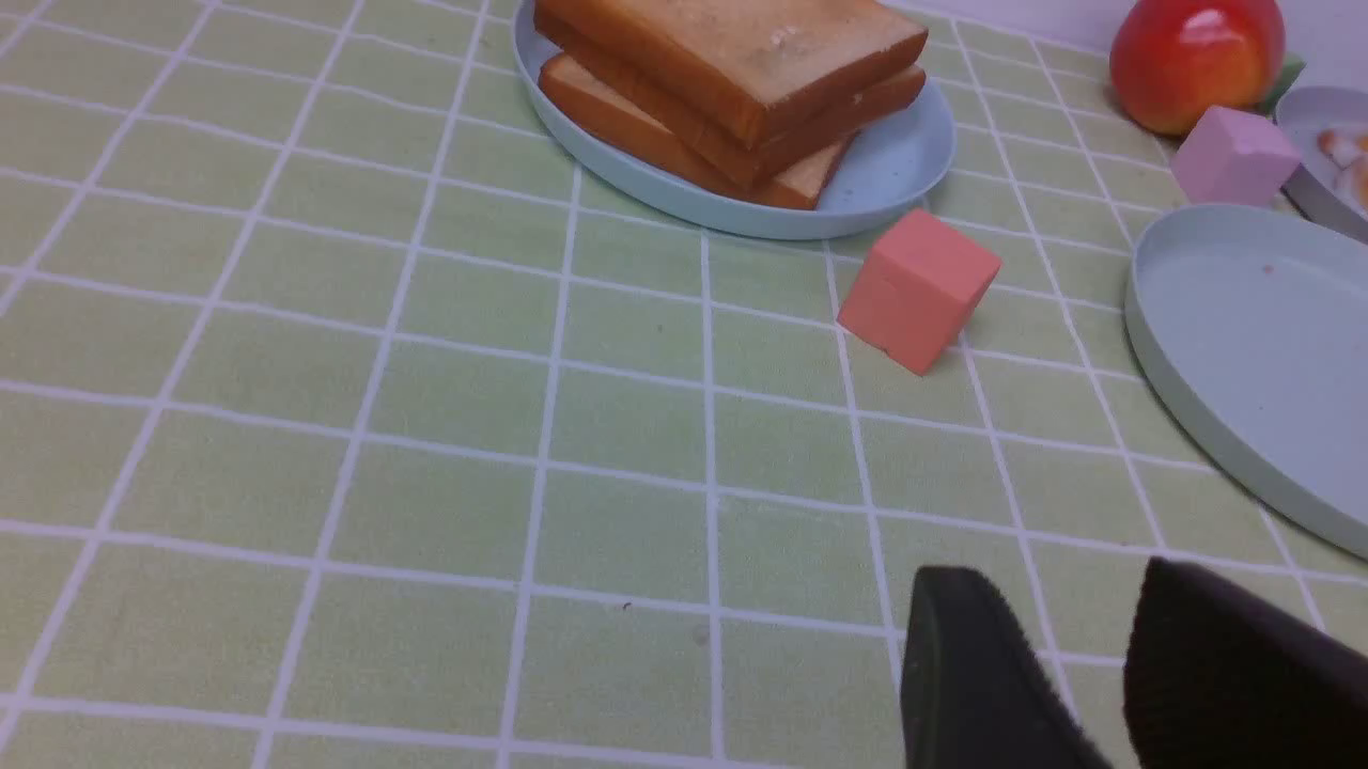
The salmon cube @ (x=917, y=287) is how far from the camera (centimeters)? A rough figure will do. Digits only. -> 32
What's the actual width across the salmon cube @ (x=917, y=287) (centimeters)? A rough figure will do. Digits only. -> 4
